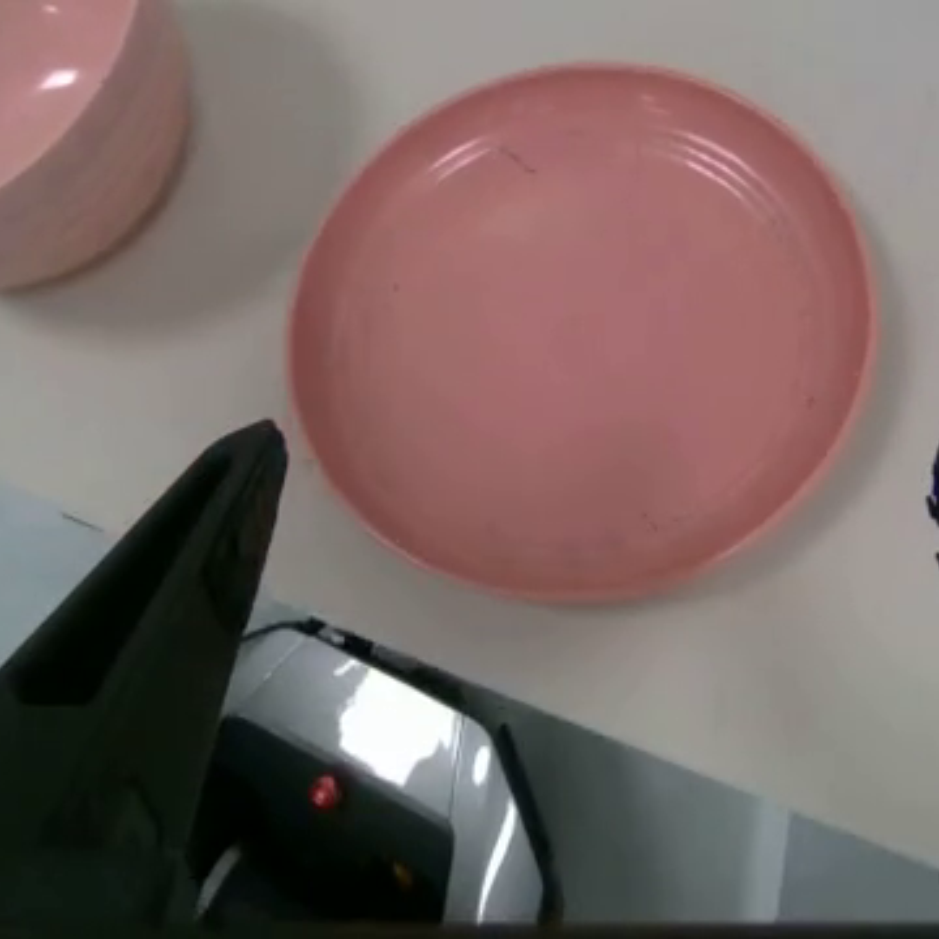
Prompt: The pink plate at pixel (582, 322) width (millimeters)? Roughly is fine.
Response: 172 millimeters.

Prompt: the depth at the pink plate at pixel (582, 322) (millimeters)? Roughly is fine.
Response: 258 millimeters.

